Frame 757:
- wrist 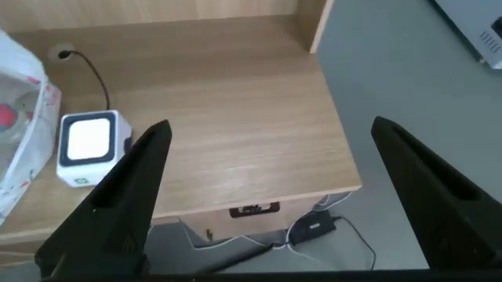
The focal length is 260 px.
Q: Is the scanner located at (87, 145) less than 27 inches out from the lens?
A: Yes.
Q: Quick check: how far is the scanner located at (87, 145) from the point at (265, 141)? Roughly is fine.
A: Estimated: 12 inches.
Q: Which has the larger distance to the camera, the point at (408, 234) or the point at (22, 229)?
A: Looks like the point at (408, 234).
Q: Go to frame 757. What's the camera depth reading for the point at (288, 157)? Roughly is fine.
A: 19 inches.
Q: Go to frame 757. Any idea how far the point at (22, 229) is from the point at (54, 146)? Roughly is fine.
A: I'd say 6 inches.
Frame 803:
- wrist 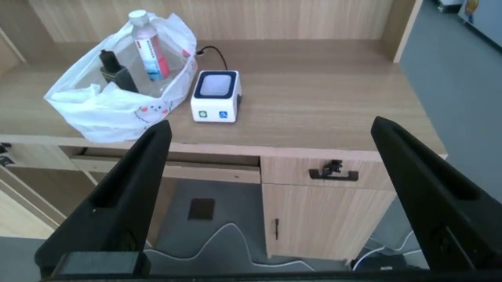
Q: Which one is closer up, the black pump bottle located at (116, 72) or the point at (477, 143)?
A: The black pump bottle located at (116, 72) is nearer the lens.
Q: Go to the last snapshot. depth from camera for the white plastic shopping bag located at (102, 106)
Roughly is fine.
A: Approximately 19 inches.
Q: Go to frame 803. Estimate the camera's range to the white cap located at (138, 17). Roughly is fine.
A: It's about 21 inches away.
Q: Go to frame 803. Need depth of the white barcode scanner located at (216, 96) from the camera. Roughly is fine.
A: The depth is 21 inches.
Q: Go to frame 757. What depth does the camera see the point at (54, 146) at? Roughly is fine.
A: I'd estimate 18 inches.
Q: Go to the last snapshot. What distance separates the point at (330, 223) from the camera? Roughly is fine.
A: I'd say 30 inches.
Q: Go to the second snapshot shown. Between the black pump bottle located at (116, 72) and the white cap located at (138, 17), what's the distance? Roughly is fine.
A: Just about 5 inches.
